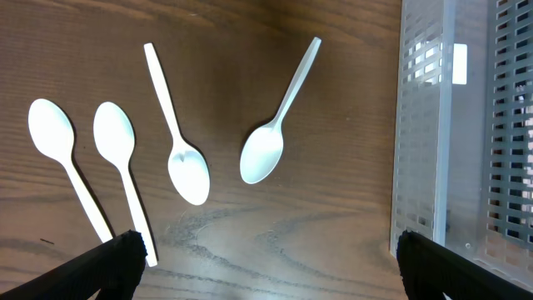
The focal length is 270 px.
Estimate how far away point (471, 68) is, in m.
0.30
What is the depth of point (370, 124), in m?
0.29
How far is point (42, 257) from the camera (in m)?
0.26
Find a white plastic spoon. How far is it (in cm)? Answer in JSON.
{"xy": [187, 166], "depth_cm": 27.3}
